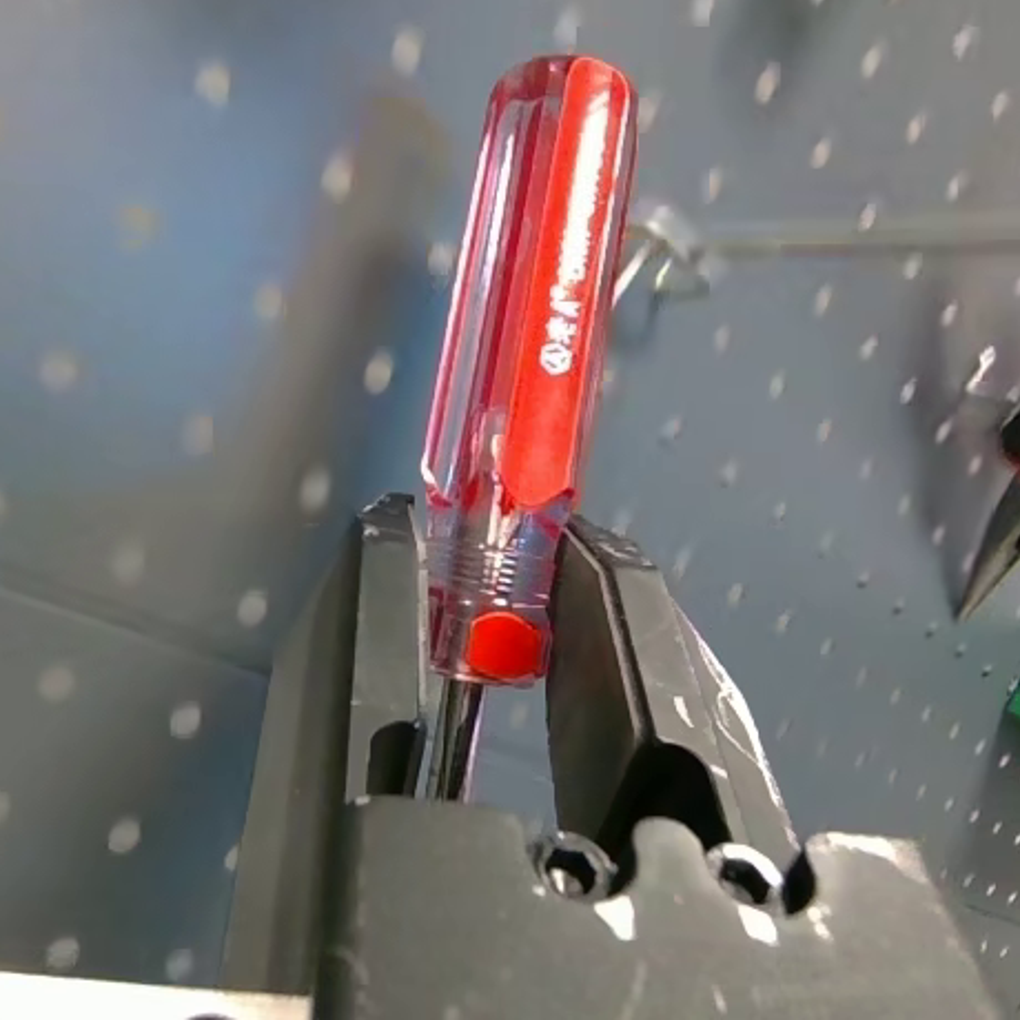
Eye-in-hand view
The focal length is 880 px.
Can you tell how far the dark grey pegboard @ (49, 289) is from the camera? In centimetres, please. Approx. 14.4 centimetres.
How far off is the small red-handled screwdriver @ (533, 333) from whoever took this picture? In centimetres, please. Approx. 16.8 centimetres.
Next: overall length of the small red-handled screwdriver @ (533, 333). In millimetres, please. Approx. 106 millimetres.
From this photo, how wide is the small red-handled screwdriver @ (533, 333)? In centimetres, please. Approx. 3.2 centimetres.
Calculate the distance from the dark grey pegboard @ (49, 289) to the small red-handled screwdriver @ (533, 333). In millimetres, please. Approx. 86 millimetres.
